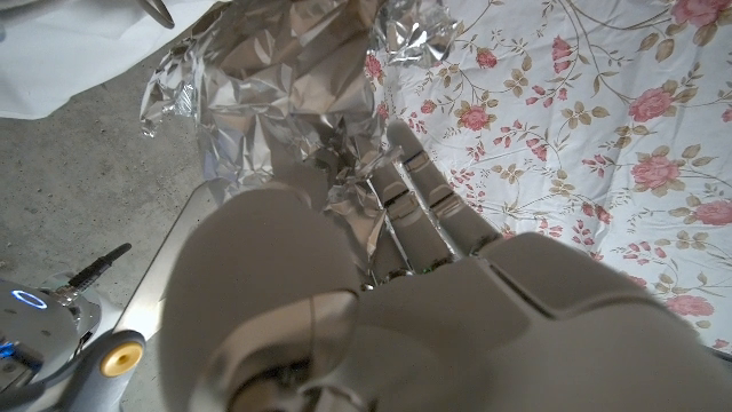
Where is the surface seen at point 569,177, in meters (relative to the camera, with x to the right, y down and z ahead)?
(0.460, -0.068, 0.560)

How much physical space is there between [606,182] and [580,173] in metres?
0.045

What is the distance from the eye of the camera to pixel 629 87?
0.415 m

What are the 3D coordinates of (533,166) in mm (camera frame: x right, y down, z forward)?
(404, -97, 593)

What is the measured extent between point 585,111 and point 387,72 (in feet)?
1.460

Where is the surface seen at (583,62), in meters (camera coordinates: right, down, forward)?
(0.384, -0.236, 0.437)

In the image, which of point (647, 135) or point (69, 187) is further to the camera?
point (69, 187)

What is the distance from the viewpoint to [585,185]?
0.547m

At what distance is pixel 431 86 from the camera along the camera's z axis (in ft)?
2.082

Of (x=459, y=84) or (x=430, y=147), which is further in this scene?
(x=430, y=147)

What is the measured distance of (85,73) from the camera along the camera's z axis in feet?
0.981

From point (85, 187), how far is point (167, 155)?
18.8 cm

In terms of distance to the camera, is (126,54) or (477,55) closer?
(126,54)

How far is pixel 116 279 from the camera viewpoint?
70.0 centimetres

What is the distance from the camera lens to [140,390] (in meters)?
0.782

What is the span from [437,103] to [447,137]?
88 millimetres

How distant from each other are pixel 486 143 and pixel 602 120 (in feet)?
0.691

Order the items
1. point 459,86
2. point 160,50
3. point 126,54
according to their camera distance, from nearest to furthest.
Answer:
point 126,54 < point 459,86 < point 160,50

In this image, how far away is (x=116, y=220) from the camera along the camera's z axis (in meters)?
0.678

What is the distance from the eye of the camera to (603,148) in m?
0.487

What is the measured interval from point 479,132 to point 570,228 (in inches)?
12.15

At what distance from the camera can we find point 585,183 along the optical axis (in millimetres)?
545

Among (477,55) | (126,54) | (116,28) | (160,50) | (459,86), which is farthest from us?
(160,50)
